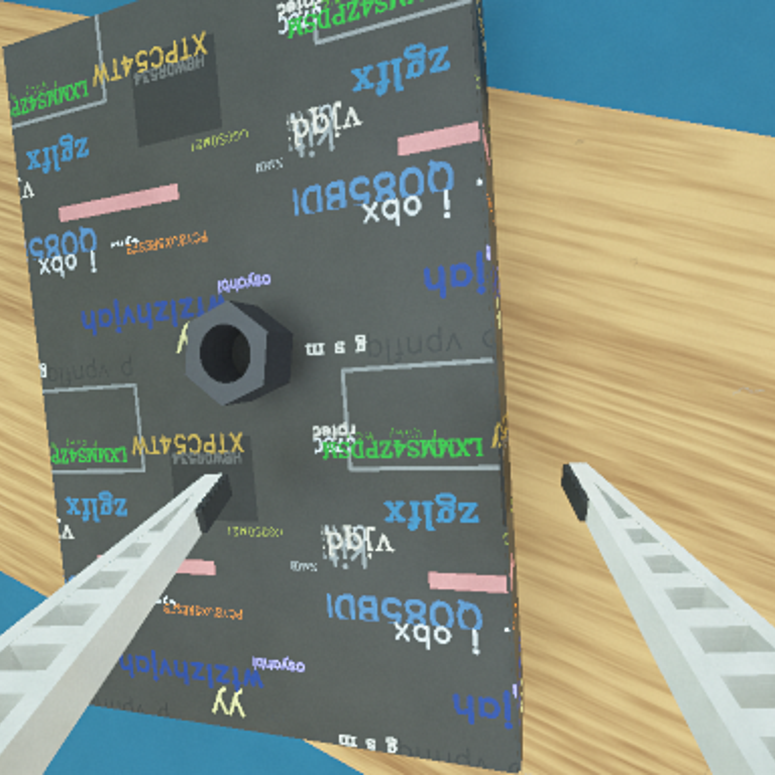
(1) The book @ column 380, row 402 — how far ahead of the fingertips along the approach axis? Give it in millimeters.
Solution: 13 mm.
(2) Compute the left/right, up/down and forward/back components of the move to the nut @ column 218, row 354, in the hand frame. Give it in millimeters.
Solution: 54 mm to the left, 28 mm up, 24 mm forward.
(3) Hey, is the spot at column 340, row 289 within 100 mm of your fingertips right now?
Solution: Yes.
